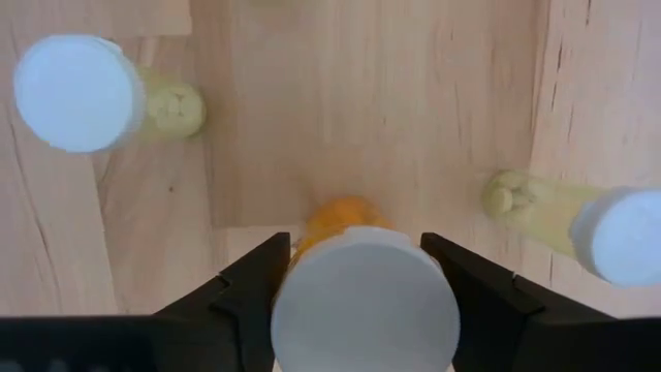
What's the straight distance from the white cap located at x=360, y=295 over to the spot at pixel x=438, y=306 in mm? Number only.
17
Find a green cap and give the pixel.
No green cap visible.
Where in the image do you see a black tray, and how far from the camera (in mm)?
Can't see any black tray.
